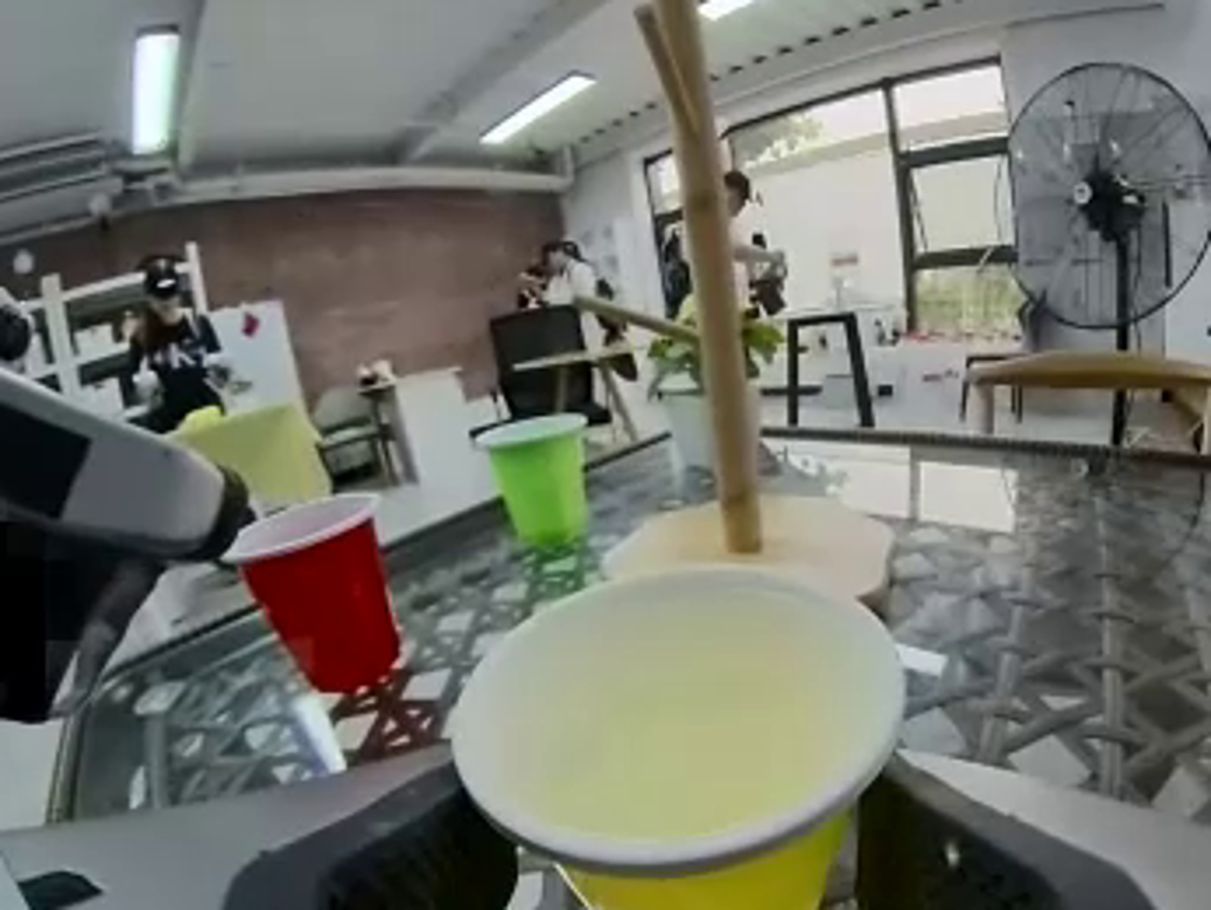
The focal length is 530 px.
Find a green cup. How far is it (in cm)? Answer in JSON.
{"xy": [537, 453], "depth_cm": 31.6}
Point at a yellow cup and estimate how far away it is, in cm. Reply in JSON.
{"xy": [684, 733], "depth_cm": 7.6}
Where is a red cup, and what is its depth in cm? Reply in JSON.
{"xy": [313, 565], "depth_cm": 18.5}
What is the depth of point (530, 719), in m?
0.079
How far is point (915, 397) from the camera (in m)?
3.526
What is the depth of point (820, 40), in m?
3.238
